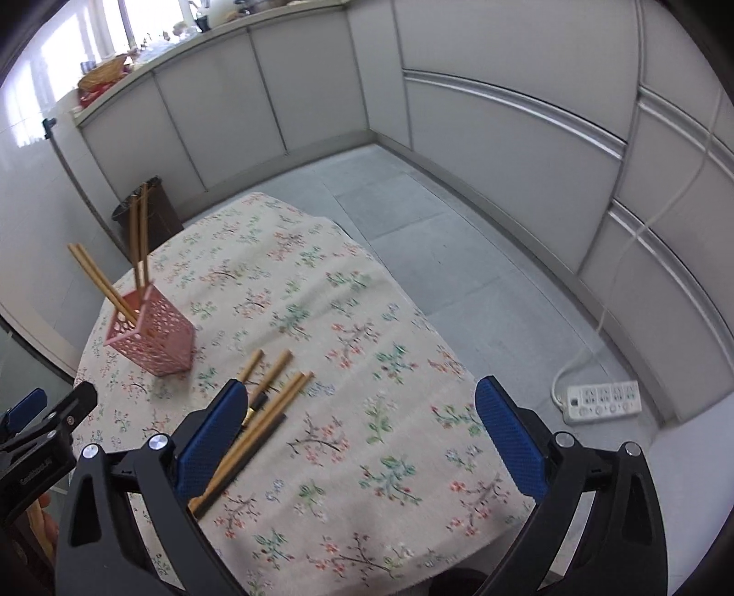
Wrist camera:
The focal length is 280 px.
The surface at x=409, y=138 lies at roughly 0.906 meters from the camera.
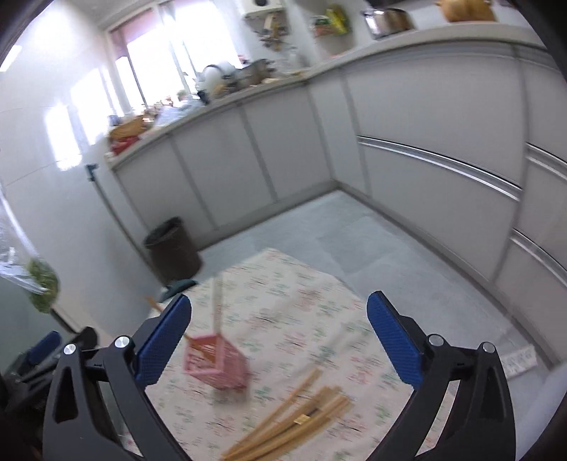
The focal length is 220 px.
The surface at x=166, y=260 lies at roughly 1.035 meters from the camera.
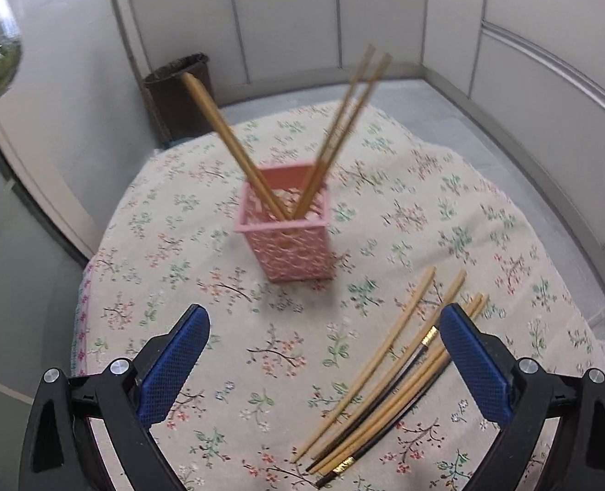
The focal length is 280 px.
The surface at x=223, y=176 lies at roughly 0.410 meters from the camera.
